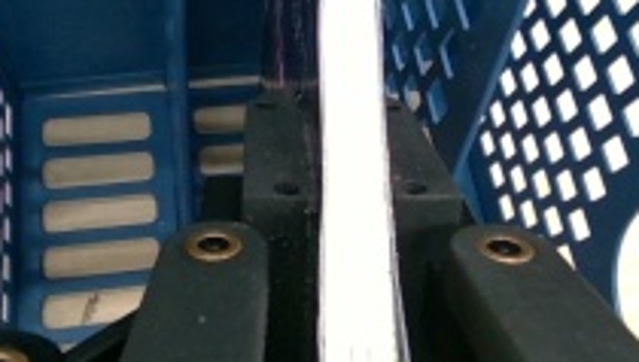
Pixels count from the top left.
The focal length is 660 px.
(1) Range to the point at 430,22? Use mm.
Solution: 215 millimeters.
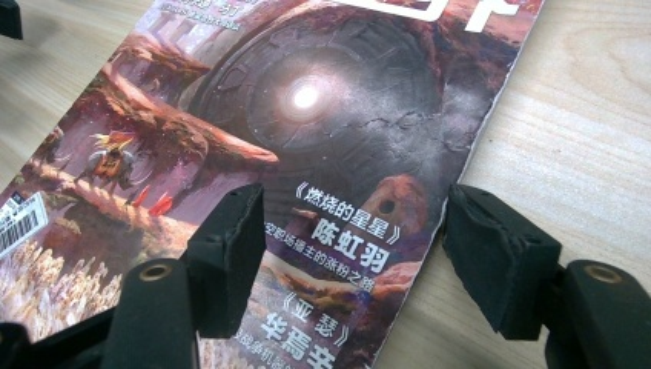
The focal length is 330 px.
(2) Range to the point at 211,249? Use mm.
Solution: 65 millimeters.
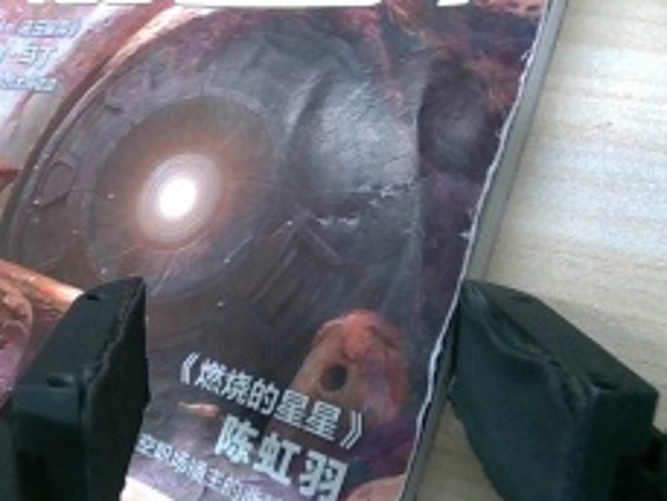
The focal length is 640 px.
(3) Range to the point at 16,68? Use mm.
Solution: 172 millimeters.
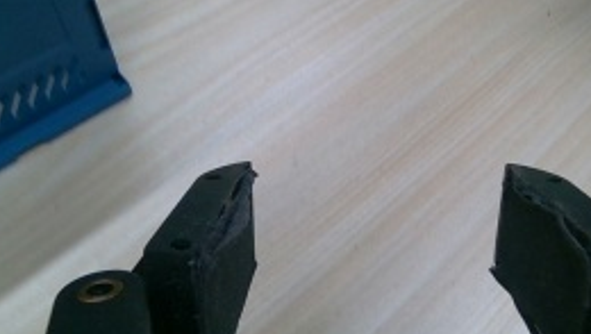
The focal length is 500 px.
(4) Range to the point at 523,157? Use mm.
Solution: 212 millimeters.
